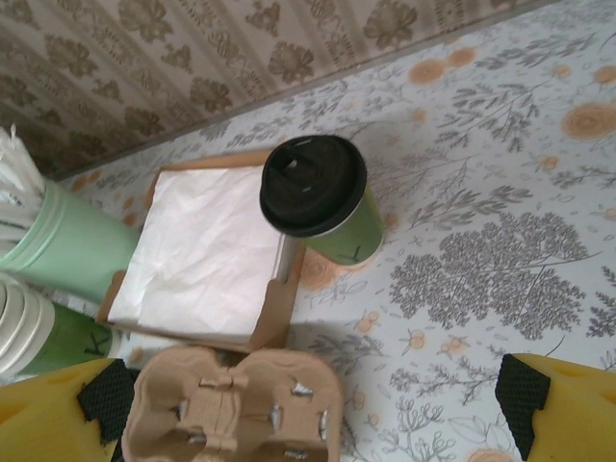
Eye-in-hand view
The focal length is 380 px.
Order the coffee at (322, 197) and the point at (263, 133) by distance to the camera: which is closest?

It's the coffee at (322, 197).

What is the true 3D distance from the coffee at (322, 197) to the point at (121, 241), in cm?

About 29.2 cm, straight-line.

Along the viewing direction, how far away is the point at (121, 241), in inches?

It's 17.3 in away.

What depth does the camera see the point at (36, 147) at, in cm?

Somewhere near 70.2 cm.

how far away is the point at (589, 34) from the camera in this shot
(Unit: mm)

It's roughly 373 mm from the lens.

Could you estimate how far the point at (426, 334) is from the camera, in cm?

The camera is 31.0 cm from the point at (426, 334).

